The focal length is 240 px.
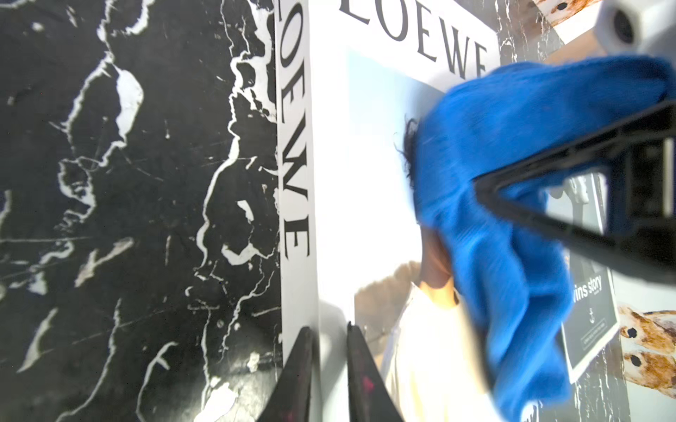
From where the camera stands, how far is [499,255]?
122 mm

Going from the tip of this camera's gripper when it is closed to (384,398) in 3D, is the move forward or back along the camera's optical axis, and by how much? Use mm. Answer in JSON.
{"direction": "back", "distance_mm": 33}

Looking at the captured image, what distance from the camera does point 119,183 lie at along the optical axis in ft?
0.299

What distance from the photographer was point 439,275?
14.2 cm

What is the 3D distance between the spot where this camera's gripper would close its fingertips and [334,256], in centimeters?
3.2

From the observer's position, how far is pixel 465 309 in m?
0.148

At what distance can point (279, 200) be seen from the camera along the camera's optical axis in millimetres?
122

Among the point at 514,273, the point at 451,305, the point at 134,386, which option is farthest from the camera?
the point at 451,305

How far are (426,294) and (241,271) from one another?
10.1 centimetres

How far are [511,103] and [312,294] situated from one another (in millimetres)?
138

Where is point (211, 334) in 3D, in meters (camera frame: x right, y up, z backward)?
(-0.052, -0.052, -0.102)

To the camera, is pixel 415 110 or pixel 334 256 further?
pixel 415 110

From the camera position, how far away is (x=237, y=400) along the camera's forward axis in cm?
10.4

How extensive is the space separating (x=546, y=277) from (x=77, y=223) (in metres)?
0.207

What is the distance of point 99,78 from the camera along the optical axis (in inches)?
3.58

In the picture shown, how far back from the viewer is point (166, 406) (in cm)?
9.2

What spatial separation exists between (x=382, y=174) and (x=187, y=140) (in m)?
0.097

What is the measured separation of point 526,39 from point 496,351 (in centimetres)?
39.2

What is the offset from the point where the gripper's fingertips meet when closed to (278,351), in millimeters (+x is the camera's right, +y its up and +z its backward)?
(-27, -16, -20)

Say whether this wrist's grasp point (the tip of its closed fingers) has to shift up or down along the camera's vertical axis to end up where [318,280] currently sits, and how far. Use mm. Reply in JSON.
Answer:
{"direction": "up", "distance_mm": 24}

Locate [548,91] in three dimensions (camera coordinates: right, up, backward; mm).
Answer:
(110, 55, -121)

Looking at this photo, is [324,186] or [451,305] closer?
[324,186]

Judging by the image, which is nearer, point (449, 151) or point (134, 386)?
point (134, 386)

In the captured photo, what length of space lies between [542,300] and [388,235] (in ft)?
0.278

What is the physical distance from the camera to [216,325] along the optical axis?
10.3cm

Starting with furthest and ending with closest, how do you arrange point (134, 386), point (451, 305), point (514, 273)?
point (451, 305), point (514, 273), point (134, 386)

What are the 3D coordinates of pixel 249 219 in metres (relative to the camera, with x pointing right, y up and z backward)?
(-0.040, -0.006, -0.114)
